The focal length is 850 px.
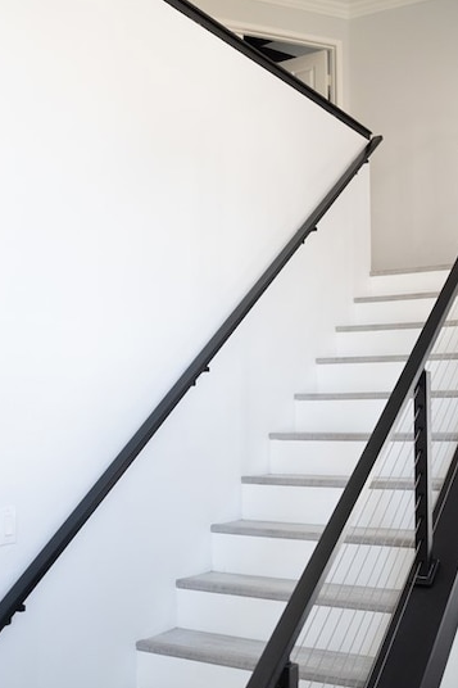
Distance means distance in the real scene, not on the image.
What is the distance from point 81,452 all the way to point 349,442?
4.56 feet

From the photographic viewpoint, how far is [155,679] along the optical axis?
3.17 metres

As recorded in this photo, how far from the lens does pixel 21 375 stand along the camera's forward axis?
2.79m

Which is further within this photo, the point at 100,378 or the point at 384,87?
the point at 384,87

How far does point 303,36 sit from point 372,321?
253 centimetres

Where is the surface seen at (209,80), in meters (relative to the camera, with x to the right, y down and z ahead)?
(-0.09, -1.20, 3.87)

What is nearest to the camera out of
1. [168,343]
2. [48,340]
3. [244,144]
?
[48,340]

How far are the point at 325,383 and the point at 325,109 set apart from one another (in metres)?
1.60

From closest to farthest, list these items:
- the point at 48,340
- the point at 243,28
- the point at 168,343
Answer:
the point at 48,340 < the point at 168,343 < the point at 243,28

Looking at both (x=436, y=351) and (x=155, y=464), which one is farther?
(x=436, y=351)

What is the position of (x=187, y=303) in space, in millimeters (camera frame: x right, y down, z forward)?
(-174, -174, 3647)

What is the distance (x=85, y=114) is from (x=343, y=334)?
221 centimetres

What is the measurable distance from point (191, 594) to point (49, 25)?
7.24 feet

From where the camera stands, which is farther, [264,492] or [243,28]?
[243,28]

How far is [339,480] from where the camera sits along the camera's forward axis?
12.0ft

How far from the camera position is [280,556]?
348cm

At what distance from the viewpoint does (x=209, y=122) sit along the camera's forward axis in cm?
387

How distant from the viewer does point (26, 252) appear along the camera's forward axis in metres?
2.83

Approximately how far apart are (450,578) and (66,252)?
172cm

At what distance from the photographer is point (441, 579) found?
2.80m

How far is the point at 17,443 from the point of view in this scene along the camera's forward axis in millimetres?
2761

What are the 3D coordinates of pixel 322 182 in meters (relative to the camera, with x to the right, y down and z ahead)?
(0.54, -0.92, 4.84)

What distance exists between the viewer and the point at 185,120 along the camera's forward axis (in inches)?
145
